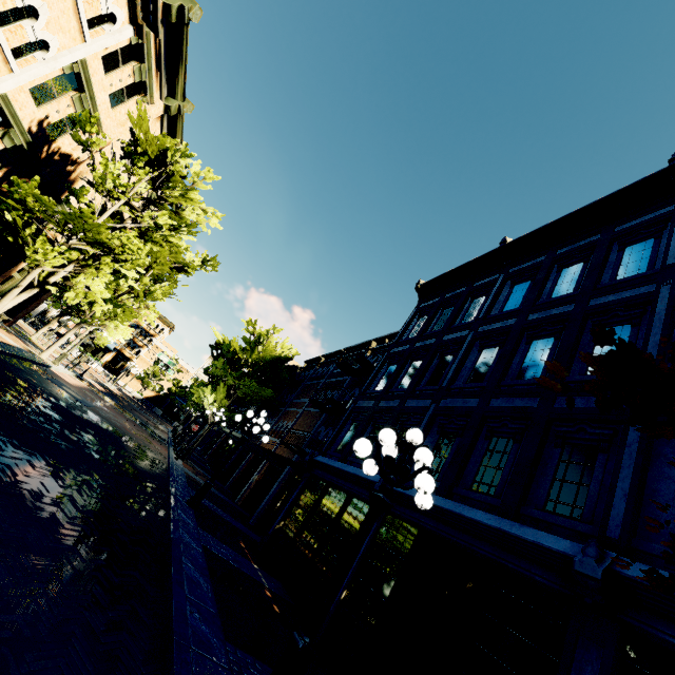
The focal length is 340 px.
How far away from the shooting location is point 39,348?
22297 mm

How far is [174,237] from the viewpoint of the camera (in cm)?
1566

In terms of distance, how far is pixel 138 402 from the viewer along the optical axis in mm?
48500

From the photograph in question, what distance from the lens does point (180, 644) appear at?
3910 millimetres

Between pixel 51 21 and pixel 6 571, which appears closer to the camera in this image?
pixel 6 571

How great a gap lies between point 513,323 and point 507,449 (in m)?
4.29

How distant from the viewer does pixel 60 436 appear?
8.63 meters

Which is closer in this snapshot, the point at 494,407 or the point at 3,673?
the point at 3,673

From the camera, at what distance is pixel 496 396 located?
8367mm

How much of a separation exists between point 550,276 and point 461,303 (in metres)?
3.42

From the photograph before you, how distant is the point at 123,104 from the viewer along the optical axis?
15.7 metres

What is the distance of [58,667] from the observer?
2824 millimetres

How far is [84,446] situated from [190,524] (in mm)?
3665

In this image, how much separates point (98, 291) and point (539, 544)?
52.4 ft

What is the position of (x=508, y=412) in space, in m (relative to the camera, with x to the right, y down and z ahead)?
(3.90, 1.72, 7.69)

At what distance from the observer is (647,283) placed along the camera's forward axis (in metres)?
7.34

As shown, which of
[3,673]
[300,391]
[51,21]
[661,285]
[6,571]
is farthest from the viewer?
[300,391]

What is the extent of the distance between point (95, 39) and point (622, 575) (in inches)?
737

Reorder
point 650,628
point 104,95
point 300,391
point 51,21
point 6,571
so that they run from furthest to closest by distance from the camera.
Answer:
point 300,391, point 104,95, point 51,21, point 650,628, point 6,571

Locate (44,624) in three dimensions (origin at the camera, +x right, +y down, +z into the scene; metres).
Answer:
(-2.70, 2.65, 3.11)

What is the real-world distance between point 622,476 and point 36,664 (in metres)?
7.17

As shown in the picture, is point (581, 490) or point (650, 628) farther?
point (581, 490)

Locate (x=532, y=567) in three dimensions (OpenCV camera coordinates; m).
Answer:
(2.96, 3.51, 5.14)
